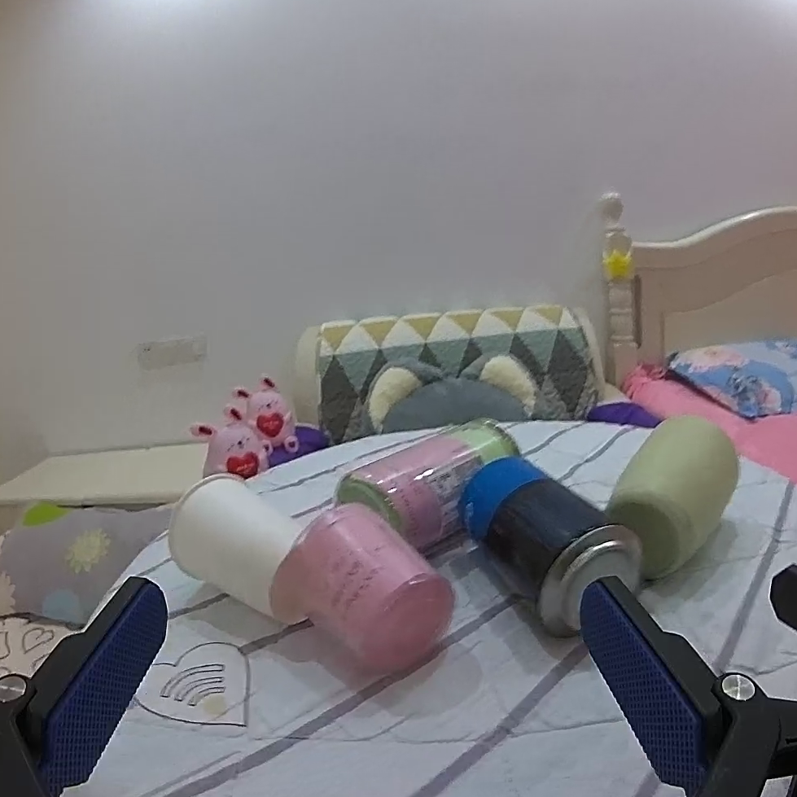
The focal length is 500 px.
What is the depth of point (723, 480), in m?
0.26
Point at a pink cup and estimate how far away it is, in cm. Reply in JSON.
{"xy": [365, 601], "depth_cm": 21.0}
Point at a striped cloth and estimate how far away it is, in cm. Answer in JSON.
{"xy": [382, 755], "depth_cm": 17.2}
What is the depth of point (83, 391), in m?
1.50
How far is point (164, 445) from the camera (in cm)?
152.8
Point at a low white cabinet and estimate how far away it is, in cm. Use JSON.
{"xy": [97, 475], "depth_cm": 132.9}
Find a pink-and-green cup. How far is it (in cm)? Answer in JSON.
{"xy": [422, 483], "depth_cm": 30.7}
